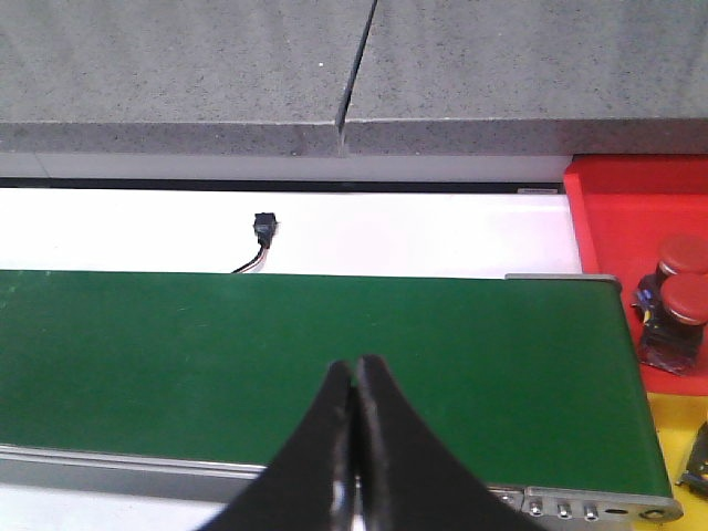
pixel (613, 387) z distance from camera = 0.333 meters
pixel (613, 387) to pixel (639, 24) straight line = 0.427 meters
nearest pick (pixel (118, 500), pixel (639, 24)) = Pixel (118, 500)
